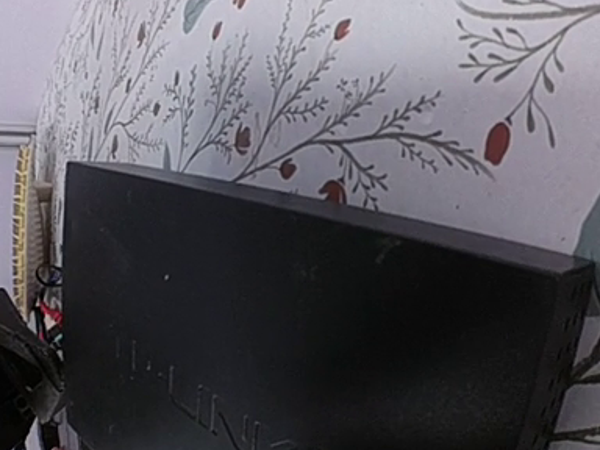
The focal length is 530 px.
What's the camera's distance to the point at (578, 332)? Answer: Roughly 80 millimetres
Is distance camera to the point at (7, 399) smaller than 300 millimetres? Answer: Yes
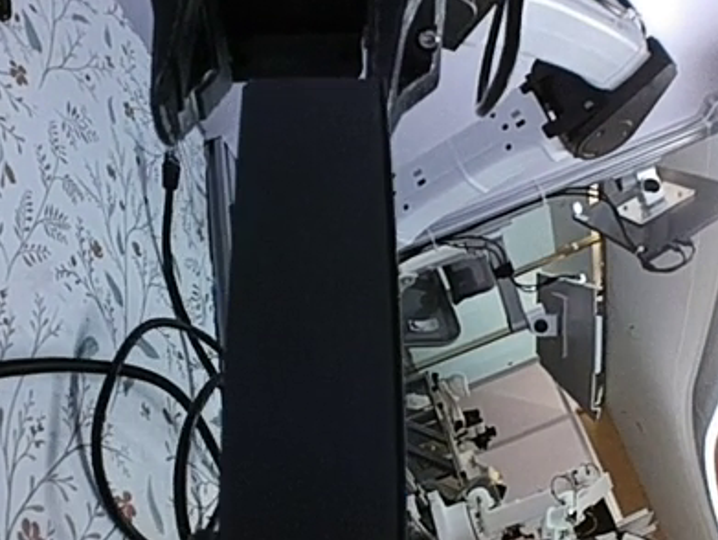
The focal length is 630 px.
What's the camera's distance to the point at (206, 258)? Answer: Roughly 543 millimetres
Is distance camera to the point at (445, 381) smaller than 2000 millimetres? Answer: No
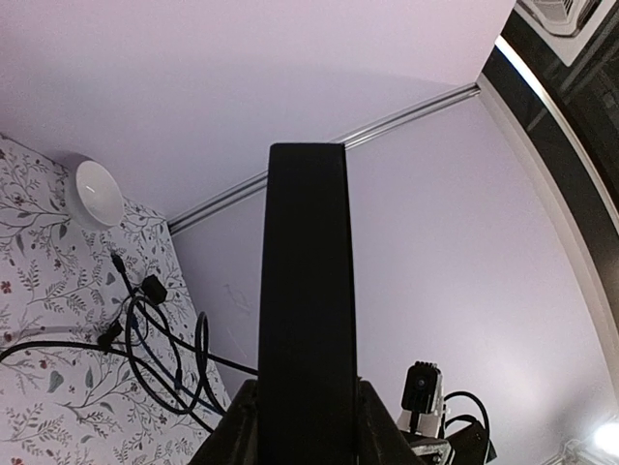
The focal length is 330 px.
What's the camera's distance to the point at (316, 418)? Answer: Roughly 73 millimetres
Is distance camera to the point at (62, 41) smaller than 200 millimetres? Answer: No
